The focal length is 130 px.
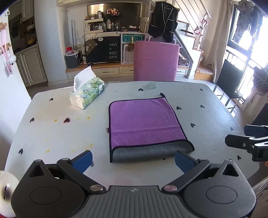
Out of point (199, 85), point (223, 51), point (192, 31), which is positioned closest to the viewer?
point (199, 85)

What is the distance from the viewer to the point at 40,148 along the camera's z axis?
0.38 meters

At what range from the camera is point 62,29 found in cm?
142.0

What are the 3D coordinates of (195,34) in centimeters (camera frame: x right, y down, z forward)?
(113.7, -159.1, 165.4)

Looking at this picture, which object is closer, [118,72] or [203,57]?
[118,72]

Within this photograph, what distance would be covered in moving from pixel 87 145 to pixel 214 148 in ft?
1.64

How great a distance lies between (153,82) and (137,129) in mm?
387

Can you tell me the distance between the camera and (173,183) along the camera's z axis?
0.07 m

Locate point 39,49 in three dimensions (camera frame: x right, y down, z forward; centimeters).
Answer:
(-161.7, -124.0, 141.4)

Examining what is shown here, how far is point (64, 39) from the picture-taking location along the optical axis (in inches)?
63.68

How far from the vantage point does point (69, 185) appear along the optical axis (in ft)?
0.19

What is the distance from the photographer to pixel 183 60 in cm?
209.3

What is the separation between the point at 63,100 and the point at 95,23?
176.5cm

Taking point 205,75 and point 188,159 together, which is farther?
point 205,75

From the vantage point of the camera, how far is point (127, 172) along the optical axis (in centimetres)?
36.6

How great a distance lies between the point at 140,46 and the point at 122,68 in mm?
588

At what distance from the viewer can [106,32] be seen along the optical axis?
5.213ft

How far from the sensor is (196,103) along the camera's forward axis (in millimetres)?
620

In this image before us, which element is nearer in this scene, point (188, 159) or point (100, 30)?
point (188, 159)

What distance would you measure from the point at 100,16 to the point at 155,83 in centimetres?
172.3

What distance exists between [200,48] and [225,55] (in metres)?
0.71

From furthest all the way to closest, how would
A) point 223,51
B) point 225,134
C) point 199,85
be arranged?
point 223,51, point 199,85, point 225,134

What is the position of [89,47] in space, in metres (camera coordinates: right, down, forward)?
(-0.739, -1.247, 1.753)
